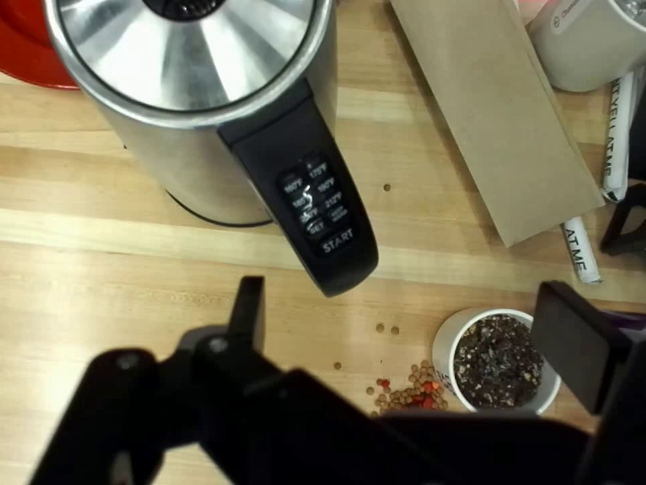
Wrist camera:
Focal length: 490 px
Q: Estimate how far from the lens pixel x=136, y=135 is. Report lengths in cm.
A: Estimated at 21.1 cm.
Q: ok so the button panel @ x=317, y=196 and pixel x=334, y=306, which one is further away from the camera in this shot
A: pixel x=334, y=306
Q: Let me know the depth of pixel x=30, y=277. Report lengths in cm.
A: The camera is 40.4 cm from pixel x=30, y=277.
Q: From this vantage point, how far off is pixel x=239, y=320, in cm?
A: The depth is 13.0 cm.
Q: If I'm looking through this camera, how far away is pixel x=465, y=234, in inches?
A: 17.0 in, roughly.
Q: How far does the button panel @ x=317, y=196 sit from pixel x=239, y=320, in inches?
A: 3.6 in or so.
